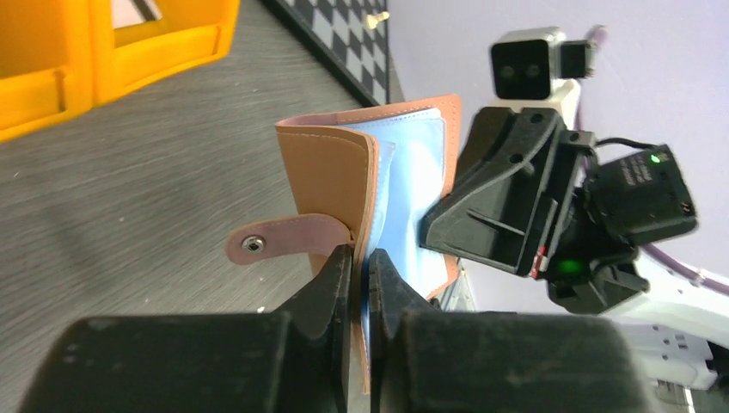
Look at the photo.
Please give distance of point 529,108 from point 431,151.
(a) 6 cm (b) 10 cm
b
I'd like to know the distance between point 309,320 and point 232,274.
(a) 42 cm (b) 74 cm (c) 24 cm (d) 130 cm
c
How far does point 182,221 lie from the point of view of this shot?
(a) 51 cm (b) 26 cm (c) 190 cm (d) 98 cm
b
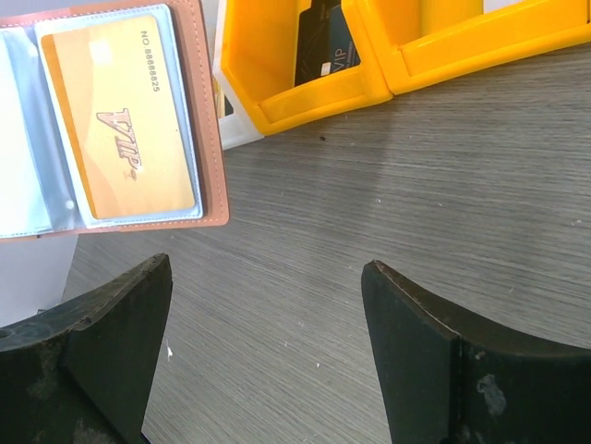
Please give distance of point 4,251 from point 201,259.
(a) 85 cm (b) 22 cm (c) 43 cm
c
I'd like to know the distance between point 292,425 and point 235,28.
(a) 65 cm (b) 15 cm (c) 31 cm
c
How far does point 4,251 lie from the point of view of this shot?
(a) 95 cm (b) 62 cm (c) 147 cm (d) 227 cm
b
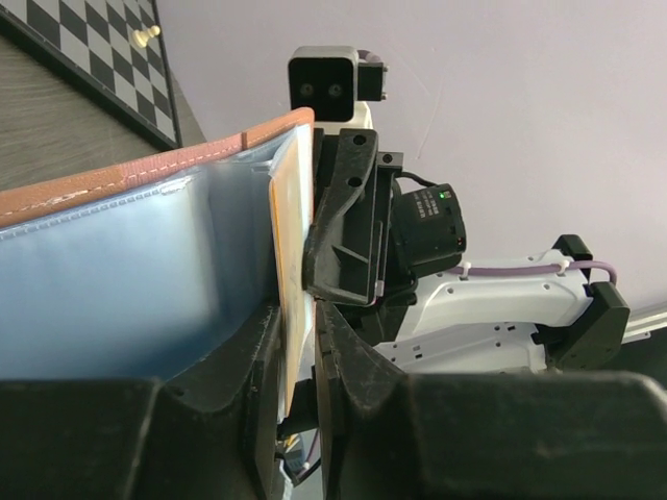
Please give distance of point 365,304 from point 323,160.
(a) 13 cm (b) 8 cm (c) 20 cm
b
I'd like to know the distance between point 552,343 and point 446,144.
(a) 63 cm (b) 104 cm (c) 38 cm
c
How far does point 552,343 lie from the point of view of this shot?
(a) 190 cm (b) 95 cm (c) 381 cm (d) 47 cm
d
